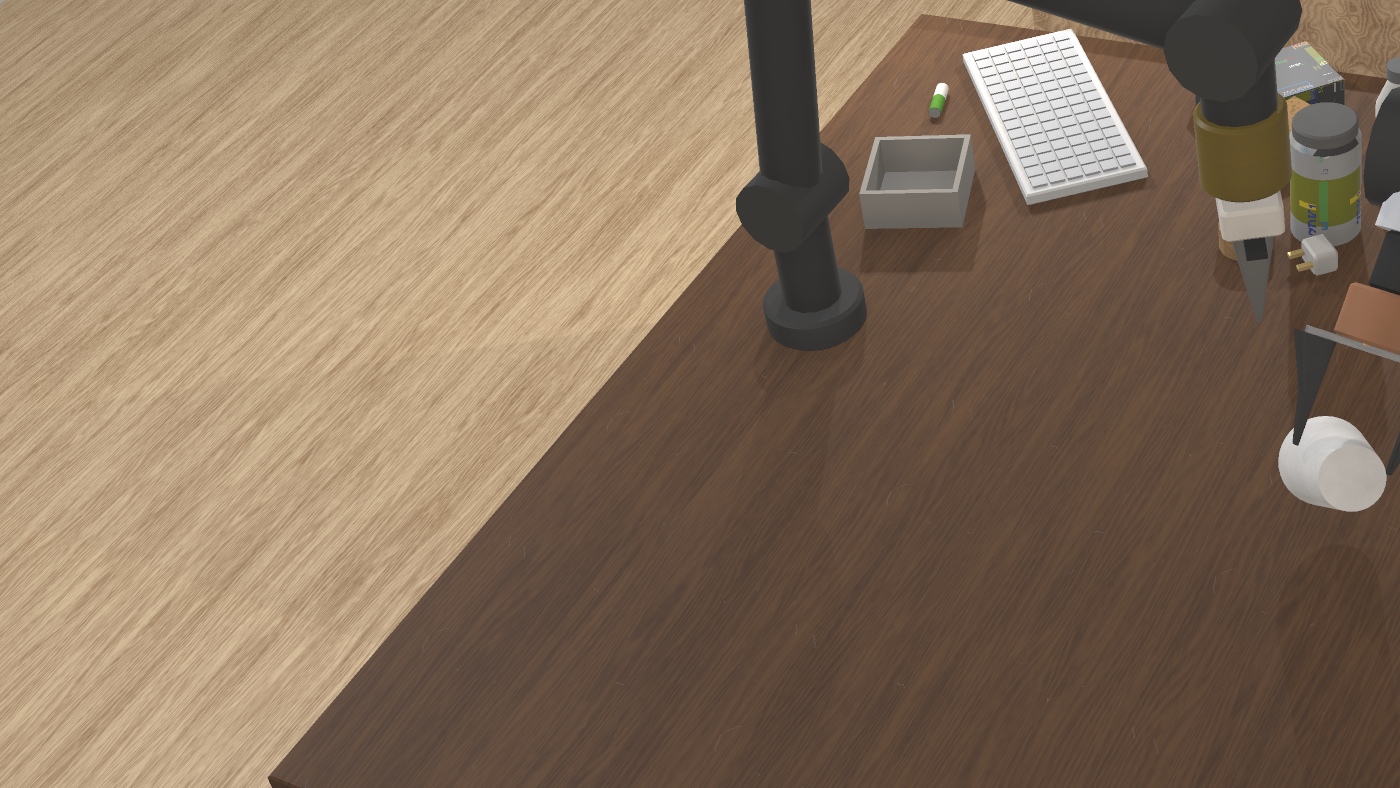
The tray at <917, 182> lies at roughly 2.4 m from the camera.
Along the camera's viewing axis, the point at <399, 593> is 3.0 m out.
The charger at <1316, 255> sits 2.1 m from the camera.
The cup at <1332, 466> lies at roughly 1.8 m from the camera.
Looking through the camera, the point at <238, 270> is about 3.6 m away.
